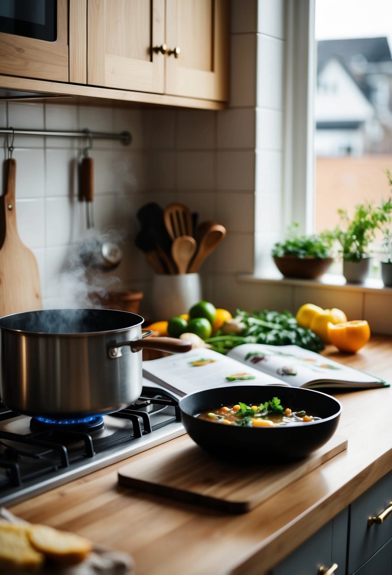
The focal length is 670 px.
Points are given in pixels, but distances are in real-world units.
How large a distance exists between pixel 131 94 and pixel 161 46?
0.17m

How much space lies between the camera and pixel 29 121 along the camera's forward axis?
1.75 metres

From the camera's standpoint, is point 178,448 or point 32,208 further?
point 32,208

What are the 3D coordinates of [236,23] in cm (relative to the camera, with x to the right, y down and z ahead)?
(12, -78, 200)

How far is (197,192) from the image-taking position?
2.17 metres

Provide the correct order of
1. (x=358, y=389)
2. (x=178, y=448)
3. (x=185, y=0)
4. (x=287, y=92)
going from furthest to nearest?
(x=287, y=92) → (x=185, y=0) → (x=358, y=389) → (x=178, y=448)

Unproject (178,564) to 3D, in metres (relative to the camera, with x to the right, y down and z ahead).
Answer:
(-0.02, 0.31, 0.74)

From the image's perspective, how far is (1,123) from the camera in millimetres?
1678

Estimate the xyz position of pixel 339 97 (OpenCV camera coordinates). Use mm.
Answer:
(458, -607, 2146)

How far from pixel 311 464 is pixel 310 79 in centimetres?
149

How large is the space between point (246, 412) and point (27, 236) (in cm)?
94

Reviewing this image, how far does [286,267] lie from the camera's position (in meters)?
2.07

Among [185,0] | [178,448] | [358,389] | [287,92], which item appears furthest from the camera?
[287,92]

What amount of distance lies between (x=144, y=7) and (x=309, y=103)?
0.73 meters

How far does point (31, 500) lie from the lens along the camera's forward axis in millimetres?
896

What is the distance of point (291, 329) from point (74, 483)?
963mm

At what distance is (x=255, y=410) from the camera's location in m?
1.09

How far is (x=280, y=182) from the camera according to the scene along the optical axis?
2.19m

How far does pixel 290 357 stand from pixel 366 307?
0.50m

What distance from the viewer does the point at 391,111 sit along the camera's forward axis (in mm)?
2057

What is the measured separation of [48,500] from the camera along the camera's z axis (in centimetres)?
90

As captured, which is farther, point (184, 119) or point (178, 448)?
point (184, 119)

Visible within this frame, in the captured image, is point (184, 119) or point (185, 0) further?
point (184, 119)
